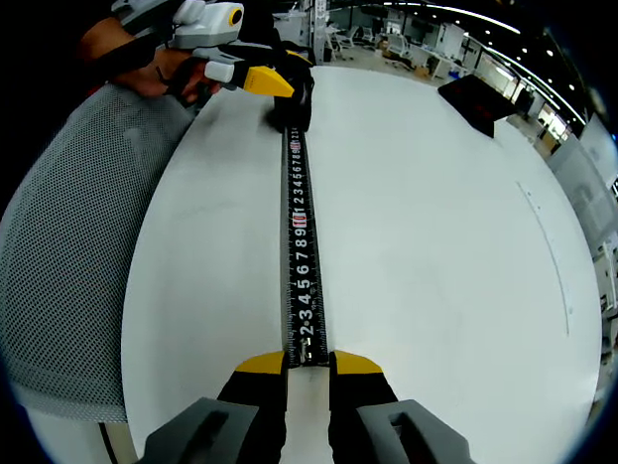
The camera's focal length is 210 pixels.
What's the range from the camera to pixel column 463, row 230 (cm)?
Approximately 17.4 cm
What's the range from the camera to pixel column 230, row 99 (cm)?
Approximately 32.6 cm
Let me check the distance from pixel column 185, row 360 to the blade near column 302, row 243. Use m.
Approximately 0.125 m
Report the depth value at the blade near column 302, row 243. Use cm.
Approximately 15.1 cm
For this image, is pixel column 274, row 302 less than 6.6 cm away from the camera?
No
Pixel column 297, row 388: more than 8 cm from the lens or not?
Yes
